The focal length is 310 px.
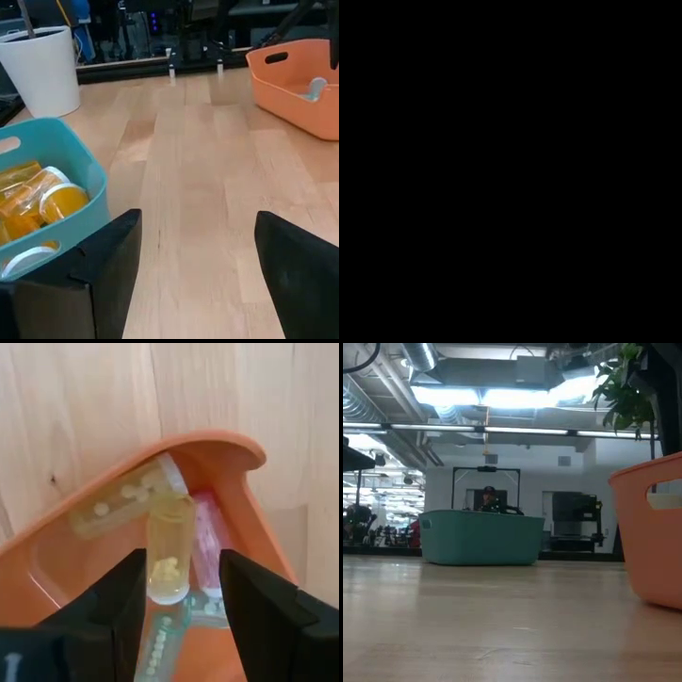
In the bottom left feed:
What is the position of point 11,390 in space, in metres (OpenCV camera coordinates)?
(-0.078, -0.060, 0.147)

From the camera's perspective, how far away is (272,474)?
0.194 m

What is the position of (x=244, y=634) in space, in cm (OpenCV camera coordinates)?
(2.1, 3.5, 8.8)

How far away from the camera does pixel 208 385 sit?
16.7cm

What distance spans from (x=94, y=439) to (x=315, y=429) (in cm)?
13.4

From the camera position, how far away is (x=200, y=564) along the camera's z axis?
190 millimetres

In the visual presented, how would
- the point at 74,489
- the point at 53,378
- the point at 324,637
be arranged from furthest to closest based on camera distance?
the point at 74,489
the point at 53,378
the point at 324,637

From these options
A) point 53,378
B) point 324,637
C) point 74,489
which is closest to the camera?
point 324,637

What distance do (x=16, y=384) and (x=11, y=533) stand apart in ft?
0.263

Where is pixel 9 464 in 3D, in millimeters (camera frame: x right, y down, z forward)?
(-85, -25, 158)

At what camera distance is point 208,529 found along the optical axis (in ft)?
0.612

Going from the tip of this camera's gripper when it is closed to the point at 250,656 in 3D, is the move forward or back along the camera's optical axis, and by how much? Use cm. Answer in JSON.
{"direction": "back", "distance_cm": 2.5}

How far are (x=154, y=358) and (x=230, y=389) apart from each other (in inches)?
1.76

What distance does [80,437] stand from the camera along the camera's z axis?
16.1 centimetres

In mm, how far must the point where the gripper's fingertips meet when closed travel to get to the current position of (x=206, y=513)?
80

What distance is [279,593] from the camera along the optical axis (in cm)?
7.5

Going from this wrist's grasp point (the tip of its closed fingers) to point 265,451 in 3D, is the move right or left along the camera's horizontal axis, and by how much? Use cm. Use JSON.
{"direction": "right", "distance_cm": 5.2}

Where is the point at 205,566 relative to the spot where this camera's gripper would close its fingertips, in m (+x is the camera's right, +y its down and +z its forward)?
(0.016, 0.015, 0.080)

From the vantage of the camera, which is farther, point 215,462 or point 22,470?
point 215,462

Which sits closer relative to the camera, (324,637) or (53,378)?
(324,637)

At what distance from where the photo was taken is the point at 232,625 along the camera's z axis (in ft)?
0.324

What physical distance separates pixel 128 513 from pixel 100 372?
0.076 metres

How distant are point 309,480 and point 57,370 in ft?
0.536

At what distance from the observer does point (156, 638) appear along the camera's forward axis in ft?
0.653

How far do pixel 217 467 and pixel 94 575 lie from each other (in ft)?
0.330

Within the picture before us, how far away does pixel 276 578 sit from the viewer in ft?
0.273

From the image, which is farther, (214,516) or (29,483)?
(214,516)
